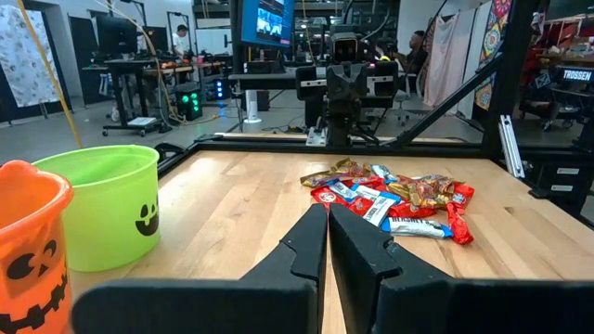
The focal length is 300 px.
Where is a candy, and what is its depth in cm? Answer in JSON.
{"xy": [401, 226], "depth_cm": 41.5}
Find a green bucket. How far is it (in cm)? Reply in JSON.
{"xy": [121, 233], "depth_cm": 34.3}
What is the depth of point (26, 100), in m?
4.64
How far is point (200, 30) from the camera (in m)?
5.24
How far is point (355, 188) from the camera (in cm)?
52.7
